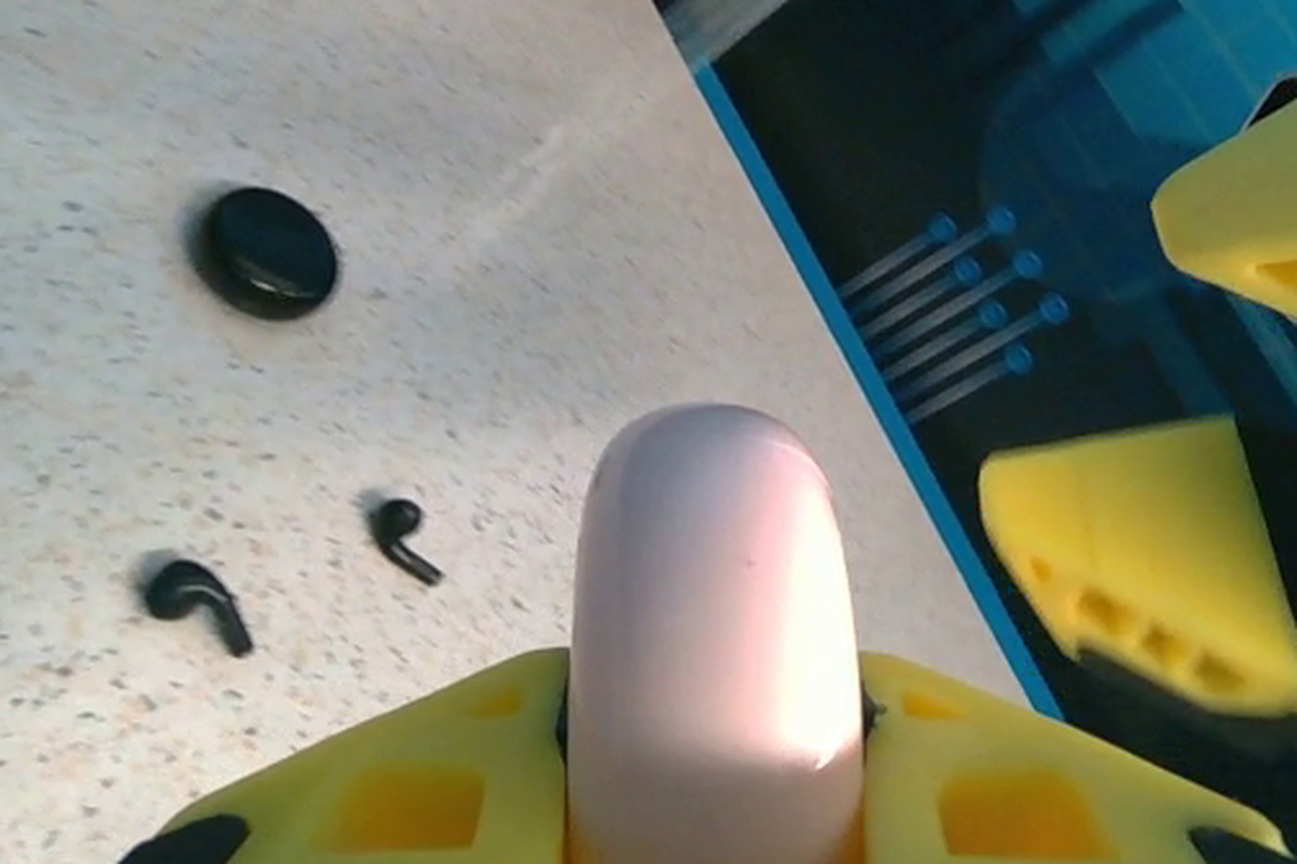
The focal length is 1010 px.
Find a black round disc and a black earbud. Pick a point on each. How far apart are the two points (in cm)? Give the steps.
Black round disc: pixel (266, 248), depth ≈ 33.0 cm
Black earbud: pixel (398, 519), depth ≈ 32.3 cm
Difference in the image plane ≈ 9.9 cm
Depth difference = 33.0 - 32.3 = 0.7 cm
Total distance = √(difference in the image plane² + depth difference²) = √(9.9² + 0.7²) = 9.9 cm
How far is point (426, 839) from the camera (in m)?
0.069
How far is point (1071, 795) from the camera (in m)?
0.066
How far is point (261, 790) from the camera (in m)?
0.066
